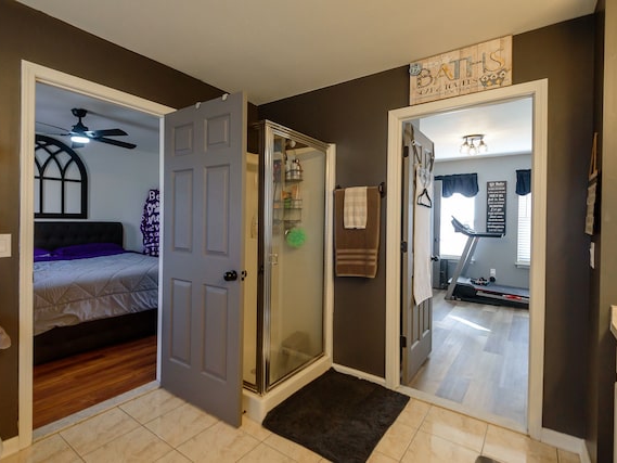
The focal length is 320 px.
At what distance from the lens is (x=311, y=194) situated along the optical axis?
2704mm

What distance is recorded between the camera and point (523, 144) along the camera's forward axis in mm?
5024

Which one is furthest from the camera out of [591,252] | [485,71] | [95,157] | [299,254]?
[95,157]

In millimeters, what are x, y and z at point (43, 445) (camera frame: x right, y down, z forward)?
(-1483, 1197, 1755)

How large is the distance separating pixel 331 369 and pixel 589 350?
1700 mm

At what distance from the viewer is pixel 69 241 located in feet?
15.2

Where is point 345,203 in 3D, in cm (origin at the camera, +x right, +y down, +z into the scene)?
(29, -22, 258)

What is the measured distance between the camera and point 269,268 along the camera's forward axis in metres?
2.23

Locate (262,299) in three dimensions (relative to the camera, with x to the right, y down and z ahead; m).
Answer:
(-0.32, 0.47, 2.22)

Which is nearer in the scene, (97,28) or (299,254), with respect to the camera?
(97,28)

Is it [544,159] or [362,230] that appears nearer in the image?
[544,159]

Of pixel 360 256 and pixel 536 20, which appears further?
pixel 360 256

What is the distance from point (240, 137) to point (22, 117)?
1.16 meters

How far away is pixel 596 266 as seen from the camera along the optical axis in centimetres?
161

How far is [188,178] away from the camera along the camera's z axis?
2.21 metres

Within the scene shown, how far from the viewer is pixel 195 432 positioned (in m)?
1.92

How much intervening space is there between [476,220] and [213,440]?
5.78m

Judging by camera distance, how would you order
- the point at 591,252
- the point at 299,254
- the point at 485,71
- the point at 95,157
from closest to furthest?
1. the point at 591,252
2. the point at 485,71
3. the point at 299,254
4. the point at 95,157

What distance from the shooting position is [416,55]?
2248 millimetres

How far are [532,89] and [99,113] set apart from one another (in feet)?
13.0

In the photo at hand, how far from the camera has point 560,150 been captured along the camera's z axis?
1901 millimetres

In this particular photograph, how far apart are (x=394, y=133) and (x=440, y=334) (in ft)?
8.28

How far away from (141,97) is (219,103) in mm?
646
